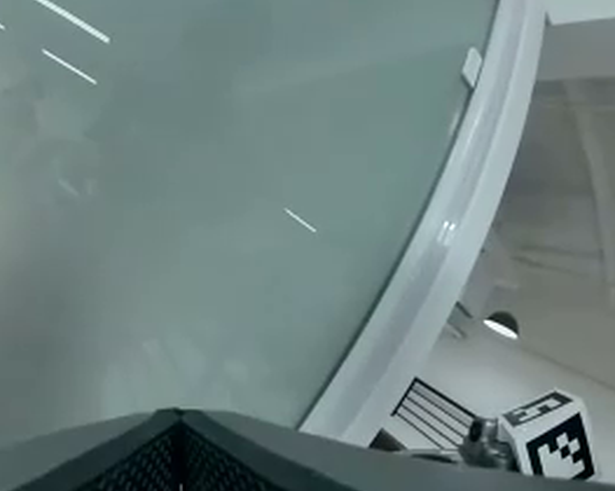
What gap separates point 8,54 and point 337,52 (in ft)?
1.431

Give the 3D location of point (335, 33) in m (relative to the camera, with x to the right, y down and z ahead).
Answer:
(0.057, -0.306, 0.491)

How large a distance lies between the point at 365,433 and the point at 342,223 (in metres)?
0.412

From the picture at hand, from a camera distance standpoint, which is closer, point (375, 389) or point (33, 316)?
point (33, 316)

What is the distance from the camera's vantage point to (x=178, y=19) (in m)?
0.353

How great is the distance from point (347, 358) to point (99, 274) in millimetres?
450

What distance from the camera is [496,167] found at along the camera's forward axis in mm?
739

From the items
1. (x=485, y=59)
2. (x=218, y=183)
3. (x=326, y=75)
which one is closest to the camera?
(x=218, y=183)

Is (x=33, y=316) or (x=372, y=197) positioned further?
(x=372, y=197)

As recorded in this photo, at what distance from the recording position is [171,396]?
0.449 metres

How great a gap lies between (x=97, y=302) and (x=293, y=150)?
0.327m

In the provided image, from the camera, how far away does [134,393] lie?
16.29 inches

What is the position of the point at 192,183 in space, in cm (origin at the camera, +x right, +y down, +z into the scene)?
(-13.4, -7.6, 40.6)

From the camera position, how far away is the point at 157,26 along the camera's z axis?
340mm

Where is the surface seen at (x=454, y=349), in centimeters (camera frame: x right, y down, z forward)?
(263.7, 177.8, 632.7)

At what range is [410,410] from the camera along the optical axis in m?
6.289

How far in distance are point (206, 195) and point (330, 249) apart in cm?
22.2

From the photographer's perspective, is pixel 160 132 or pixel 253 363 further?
pixel 253 363

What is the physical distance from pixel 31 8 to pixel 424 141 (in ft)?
2.075

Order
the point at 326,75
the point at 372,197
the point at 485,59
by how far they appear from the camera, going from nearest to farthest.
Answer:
the point at 326,75 → the point at 372,197 → the point at 485,59

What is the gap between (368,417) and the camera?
2.151ft

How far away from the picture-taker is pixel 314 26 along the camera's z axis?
18.38 inches

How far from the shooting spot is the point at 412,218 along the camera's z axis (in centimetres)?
67.0
